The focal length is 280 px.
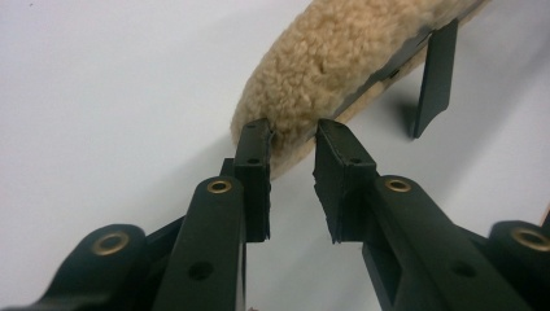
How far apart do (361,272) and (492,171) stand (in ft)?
0.441

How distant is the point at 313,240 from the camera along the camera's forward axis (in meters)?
0.164

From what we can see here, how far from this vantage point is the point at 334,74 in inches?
4.26

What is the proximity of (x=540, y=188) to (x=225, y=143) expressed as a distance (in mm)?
230

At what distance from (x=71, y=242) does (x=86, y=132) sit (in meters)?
0.074

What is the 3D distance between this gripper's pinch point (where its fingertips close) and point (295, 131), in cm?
1.0

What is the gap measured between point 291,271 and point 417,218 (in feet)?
0.346

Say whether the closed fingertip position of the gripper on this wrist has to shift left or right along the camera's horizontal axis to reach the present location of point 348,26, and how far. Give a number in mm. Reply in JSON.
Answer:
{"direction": "right", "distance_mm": 23}

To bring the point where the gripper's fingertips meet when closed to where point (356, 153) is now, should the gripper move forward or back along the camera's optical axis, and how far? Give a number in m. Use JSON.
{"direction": "back", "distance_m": 0.022}

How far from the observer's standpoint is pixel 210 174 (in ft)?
0.590

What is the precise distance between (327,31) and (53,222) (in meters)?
0.171

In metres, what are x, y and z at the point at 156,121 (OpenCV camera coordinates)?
(-0.084, -0.024, 0.197)

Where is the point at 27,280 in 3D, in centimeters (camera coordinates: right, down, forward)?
(-12.1, 6.1, 13.7)

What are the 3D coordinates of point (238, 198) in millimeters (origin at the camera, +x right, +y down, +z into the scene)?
(-9, 11, 72)

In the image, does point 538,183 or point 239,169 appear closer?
point 239,169

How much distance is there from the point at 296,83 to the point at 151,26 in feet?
0.676

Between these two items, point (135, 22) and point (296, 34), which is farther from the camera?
point (135, 22)

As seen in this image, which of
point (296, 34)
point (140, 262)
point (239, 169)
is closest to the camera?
point (140, 262)

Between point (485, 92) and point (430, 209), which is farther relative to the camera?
point (485, 92)

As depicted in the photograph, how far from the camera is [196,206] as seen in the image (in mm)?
69

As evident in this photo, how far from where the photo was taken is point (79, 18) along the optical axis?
247mm

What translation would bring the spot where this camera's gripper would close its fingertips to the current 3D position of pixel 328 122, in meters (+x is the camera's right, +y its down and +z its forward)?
(0.016, -0.008, 0.001)

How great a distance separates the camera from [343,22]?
0.107 m

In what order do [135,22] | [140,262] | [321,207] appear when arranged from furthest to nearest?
[135,22] > [321,207] > [140,262]

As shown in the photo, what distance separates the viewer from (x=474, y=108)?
0.242m

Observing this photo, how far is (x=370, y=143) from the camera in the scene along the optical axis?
0.208 metres

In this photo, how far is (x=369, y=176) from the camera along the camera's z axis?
0.264ft
